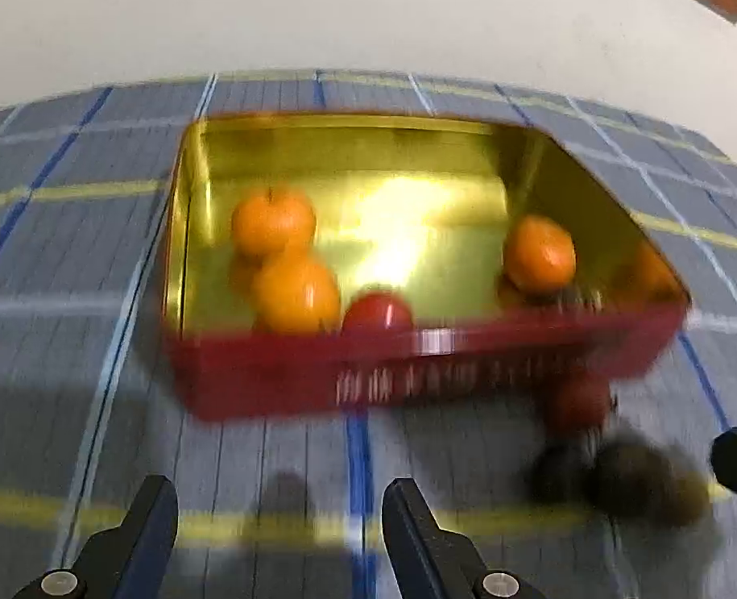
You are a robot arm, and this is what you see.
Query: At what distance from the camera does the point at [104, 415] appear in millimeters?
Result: 175 mm
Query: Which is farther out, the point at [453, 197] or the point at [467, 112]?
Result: the point at [467, 112]
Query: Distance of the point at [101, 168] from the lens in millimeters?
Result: 312 mm
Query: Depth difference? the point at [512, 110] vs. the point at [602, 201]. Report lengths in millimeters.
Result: 210 mm
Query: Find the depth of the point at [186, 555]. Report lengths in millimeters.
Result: 142 mm
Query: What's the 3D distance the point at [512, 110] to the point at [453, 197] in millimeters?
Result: 226 mm
